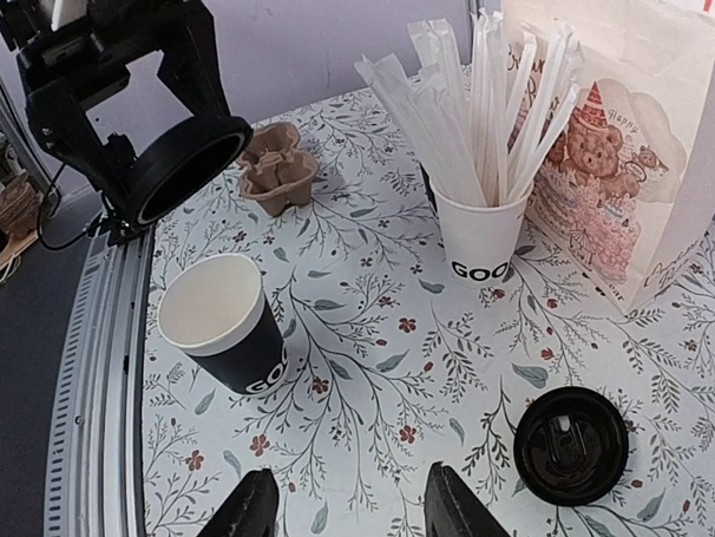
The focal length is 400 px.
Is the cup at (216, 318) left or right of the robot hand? left
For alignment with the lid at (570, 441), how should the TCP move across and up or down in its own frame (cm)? right 17.0 cm and down 12.9 cm
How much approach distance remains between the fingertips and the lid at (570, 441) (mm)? 114 mm
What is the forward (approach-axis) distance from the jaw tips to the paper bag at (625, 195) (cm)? 19.5 cm
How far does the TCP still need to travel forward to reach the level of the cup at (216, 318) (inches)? 7.4 in
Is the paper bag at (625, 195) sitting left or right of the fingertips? right
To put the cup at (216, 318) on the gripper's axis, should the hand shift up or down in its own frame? down
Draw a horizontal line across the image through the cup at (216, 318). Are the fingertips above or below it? below
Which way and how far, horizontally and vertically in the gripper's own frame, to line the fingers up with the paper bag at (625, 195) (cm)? right 21.9 cm and up 3.9 cm
